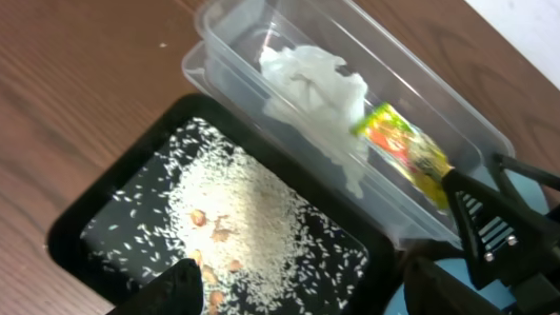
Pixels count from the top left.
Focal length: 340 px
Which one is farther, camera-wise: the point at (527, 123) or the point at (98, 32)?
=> The point at (527, 123).
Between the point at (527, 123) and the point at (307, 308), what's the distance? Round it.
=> Approx. 17 inches.
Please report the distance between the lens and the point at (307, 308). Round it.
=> Approx. 13 inches.
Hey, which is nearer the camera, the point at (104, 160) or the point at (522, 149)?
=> The point at (104, 160).
